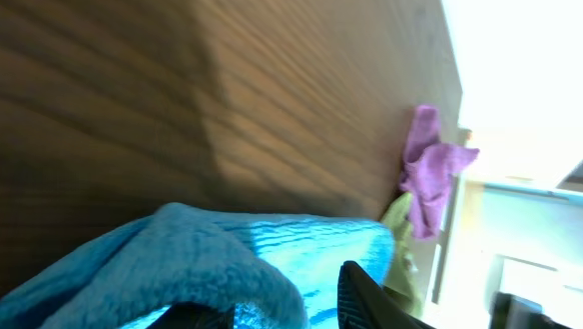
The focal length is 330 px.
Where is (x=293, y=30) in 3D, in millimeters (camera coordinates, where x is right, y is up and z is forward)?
(1, 83, 200)

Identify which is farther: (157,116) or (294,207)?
(294,207)

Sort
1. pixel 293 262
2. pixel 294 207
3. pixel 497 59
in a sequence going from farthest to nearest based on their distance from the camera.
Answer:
pixel 497 59, pixel 294 207, pixel 293 262

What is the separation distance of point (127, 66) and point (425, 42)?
1.534 ft

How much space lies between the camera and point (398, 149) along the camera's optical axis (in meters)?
0.436

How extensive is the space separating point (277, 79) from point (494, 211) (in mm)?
3576

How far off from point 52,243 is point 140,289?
54 millimetres

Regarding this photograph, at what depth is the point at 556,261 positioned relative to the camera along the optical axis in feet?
9.714

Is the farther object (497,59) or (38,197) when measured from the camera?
(497,59)

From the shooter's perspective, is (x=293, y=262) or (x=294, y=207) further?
(x=294, y=207)

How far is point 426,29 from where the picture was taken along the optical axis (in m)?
0.473

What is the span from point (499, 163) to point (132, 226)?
187.1cm

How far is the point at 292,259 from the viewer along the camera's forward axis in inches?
7.77

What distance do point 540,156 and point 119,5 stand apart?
1.647 meters

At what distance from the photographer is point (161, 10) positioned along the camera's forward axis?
0.124m

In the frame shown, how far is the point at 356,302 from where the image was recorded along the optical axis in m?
0.071

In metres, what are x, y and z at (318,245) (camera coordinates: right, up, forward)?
(0.018, -0.054, 0.216)

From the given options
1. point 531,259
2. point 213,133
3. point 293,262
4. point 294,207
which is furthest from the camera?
point 531,259

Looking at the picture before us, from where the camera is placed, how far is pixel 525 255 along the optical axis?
3060 mm

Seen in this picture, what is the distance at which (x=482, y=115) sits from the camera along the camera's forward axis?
1.029 meters

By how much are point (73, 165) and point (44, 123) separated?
0.016 m

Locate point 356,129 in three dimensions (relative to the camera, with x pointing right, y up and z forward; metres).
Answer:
(0.061, 0.033, 0.305)

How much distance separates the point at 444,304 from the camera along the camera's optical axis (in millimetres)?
1163
